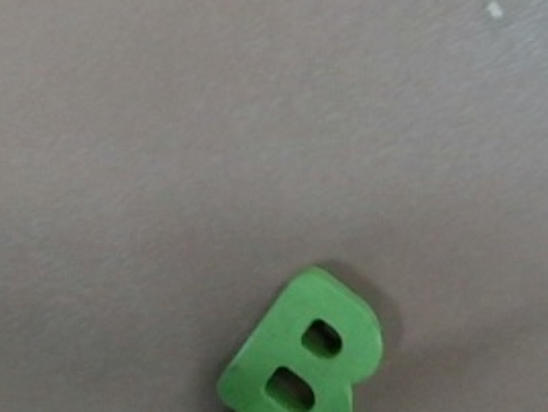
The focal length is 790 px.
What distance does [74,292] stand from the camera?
163mm

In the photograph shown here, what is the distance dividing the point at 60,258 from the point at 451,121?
83 millimetres

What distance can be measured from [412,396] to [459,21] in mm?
72

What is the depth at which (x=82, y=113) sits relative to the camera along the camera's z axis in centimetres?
16.0

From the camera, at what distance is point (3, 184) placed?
0.537 feet

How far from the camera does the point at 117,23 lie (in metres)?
0.157

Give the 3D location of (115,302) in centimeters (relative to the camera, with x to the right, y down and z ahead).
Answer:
(-3.2, 2.0, 16.2)

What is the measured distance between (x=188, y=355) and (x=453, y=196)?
61mm

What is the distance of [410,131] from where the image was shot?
0.149 metres

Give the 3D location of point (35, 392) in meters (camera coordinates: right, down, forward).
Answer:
(-0.050, 0.039, 0.167)

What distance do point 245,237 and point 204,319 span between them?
19 millimetres

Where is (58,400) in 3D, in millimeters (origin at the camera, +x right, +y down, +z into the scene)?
(-45, 41, 166)

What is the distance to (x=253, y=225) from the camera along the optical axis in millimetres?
156

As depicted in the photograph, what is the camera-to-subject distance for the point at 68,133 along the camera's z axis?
0.526 ft

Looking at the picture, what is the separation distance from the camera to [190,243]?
15.8 cm

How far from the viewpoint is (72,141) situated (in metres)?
0.160

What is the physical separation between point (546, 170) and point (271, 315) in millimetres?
58
